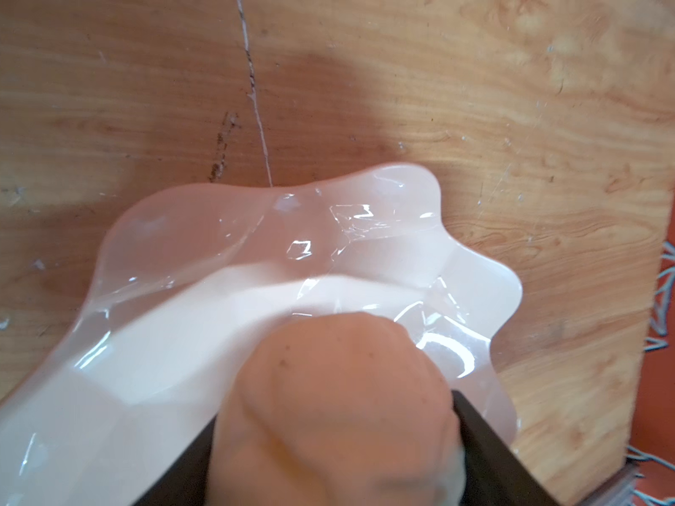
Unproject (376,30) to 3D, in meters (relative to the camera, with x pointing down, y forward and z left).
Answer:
(-0.128, 0.171, -0.024)

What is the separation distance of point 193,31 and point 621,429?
2.280 ft

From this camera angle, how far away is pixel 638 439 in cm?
49.9

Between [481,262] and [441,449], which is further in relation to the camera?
[481,262]

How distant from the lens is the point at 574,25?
0.241m

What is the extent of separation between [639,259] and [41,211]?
58.9 centimetres

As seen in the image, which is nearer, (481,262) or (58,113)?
(58,113)

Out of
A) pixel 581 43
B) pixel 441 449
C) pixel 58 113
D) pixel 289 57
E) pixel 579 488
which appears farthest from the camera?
pixel 579 488

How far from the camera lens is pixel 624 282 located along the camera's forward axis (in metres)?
0.362

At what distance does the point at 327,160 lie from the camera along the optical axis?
0.568ft

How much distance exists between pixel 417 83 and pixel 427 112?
0.020 meters

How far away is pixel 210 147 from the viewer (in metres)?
0.148

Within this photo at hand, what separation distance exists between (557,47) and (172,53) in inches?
11.85

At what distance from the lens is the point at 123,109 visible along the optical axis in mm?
131

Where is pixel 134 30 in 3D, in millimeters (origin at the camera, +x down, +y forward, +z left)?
(-93, 127, 91)

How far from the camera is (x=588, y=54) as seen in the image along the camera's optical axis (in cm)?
25.5

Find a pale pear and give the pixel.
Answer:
(336, 402)

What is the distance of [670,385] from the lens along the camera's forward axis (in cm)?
45.7
